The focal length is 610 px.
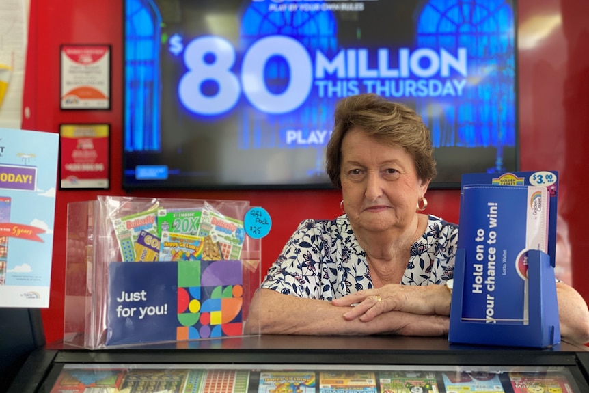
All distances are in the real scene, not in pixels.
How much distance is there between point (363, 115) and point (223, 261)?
84 cm

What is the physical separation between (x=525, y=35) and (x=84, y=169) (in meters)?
2.47

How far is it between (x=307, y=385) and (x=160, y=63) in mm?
2555

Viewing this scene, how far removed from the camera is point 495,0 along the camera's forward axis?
3166mm

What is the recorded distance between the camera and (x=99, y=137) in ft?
10.7

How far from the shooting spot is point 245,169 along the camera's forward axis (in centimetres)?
319

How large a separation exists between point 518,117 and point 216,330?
249 cm

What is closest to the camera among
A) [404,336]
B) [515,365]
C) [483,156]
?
[515,365]

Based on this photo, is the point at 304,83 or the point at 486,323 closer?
the point at 486,323

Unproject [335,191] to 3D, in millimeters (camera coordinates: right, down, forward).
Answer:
(215, -25, 3217)

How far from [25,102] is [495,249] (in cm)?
293

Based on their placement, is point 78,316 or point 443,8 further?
point 443,8

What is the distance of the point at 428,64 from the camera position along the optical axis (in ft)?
10.4

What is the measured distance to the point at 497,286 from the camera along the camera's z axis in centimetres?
109

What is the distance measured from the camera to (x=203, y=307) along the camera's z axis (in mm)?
1133

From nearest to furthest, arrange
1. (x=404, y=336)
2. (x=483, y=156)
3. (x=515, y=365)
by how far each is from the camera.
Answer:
(x=515, y=365)
(x=404, y=336)
(x=483, y=156)

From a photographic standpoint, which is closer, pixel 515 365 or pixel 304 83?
pixel 515 365

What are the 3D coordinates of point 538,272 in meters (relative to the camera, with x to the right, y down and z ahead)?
(0.43, 0.13, 1.06)

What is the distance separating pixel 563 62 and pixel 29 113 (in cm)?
288

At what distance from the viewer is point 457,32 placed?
125 inches

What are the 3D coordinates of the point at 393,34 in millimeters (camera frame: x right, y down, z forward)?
(515, -844, 3170)

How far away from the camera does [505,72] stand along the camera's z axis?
3.15 metres

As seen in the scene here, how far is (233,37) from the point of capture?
321 centimetres
